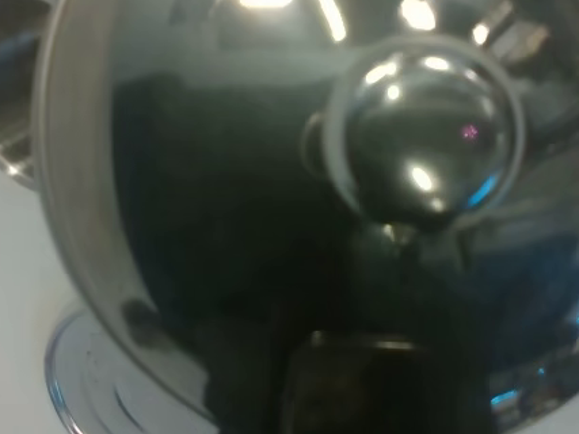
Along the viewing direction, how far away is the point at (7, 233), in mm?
Roughly 311 mm from the viewpoint.
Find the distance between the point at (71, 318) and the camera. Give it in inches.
Somewhere near 12.3 in.
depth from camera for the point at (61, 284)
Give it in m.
0.312 m from the camera.
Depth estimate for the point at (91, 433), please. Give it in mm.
Its depth is about 334 mm.
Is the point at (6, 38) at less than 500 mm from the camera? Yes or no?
Yes.
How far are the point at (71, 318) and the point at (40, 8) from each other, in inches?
That's roughly 5.4 in.
